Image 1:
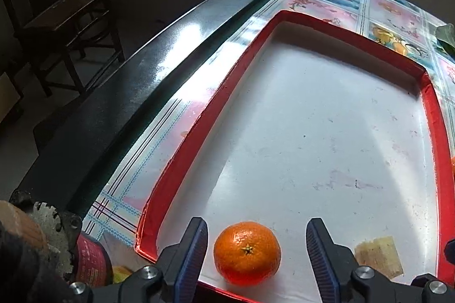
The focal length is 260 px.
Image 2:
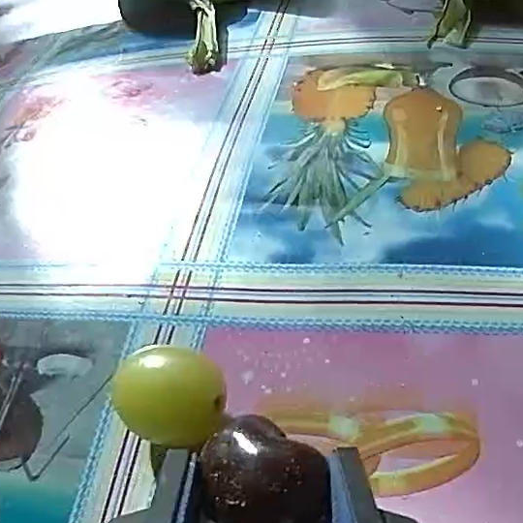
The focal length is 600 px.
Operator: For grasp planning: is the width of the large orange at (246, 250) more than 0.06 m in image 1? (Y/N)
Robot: N
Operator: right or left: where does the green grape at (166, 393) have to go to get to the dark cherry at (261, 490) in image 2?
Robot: Right
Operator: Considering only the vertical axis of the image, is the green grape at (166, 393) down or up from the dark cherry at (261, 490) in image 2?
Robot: Up
